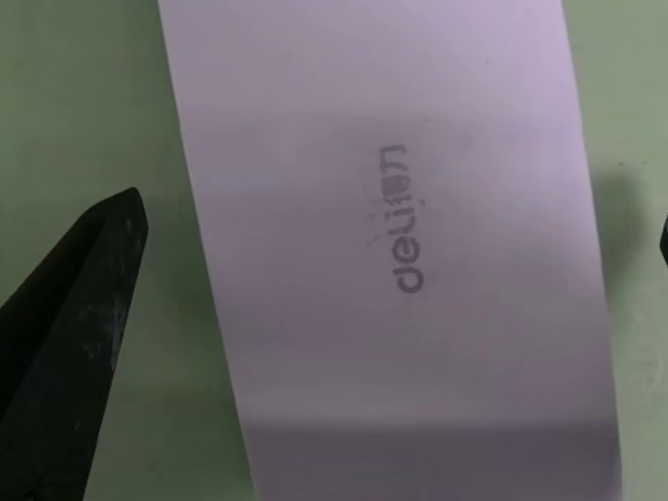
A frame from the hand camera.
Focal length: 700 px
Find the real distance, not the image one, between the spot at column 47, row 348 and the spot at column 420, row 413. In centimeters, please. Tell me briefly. 5.5 centimeters
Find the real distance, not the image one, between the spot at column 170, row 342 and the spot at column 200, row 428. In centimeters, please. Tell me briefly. 1.8 centimeters
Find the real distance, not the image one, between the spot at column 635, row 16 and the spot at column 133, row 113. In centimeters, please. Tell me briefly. 9.8 centimeters
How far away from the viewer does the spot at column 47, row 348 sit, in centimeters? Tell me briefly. It's about 8.4 centimeters away.
